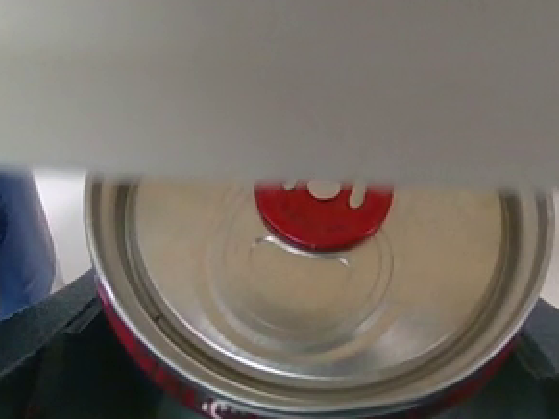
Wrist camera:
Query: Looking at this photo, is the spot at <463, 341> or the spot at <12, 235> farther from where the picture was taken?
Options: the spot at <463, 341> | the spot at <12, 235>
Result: the spot at <12, 235>
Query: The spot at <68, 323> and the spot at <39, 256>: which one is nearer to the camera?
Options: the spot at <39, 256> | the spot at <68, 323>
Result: the spot at <68, 323>
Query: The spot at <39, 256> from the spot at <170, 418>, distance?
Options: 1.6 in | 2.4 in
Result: 2.4 in
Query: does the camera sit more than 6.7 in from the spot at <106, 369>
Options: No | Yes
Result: No
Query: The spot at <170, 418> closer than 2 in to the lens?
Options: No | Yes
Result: No
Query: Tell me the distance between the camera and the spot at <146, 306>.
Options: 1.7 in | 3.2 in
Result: 3.2 in
